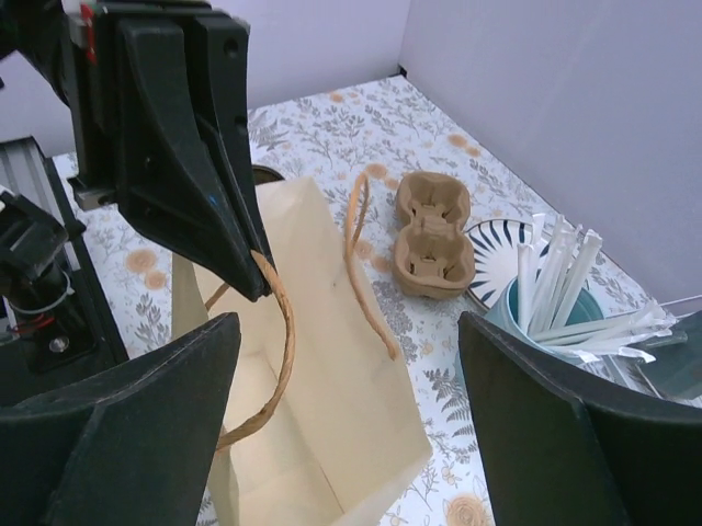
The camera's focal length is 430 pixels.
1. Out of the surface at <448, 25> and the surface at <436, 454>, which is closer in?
the surface at <436, 454>
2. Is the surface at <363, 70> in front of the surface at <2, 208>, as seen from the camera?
no
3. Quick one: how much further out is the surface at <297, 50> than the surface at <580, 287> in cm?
around 38.0 cm
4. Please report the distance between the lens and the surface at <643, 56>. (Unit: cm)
around 58.9 cm
